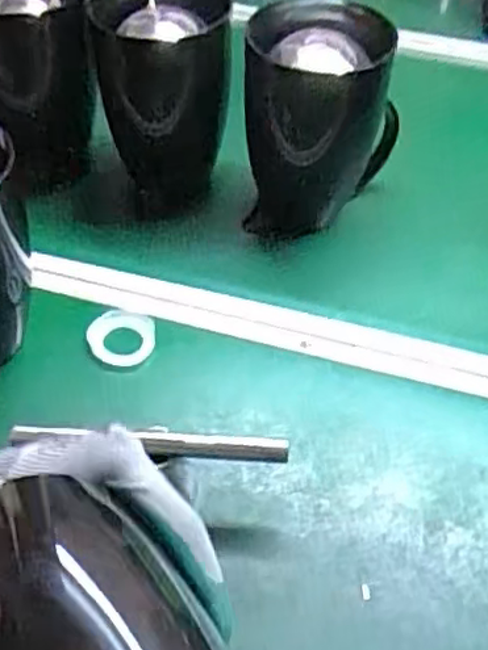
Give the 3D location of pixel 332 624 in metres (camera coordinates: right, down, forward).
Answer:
(0.062, 0.210, 0.533)

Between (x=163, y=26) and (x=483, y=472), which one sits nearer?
(x=483, y=472)

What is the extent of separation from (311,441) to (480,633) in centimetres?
19.5

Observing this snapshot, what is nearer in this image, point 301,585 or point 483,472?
point 301,585

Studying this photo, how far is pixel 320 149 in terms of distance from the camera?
0.77 m

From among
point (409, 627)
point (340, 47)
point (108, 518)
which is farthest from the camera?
point (340, 47)

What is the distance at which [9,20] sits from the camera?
777mm

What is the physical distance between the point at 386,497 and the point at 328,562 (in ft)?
0.25

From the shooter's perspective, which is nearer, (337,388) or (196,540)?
(196,540)

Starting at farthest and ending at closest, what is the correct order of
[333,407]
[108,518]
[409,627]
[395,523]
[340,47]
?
1. [340,47]
2. [333,407]
3. [395,523]
4. [409,627]
5. [108,518]

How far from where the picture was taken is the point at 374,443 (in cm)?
64.3

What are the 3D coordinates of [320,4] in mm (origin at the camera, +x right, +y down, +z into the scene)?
(68, -285, 757)

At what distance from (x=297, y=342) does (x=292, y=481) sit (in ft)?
0.48

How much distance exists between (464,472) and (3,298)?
0.39 metres

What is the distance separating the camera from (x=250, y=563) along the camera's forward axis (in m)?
0.57

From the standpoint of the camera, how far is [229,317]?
0.73m

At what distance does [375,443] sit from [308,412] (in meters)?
0.06

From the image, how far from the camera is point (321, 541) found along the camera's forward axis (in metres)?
0.58

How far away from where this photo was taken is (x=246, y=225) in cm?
82.6

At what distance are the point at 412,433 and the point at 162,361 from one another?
0.23 metres

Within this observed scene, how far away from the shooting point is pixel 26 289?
741mm

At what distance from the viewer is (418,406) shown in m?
0.67

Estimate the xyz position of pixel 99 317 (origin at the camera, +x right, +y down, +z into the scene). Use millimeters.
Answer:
(-133, -5, 728)
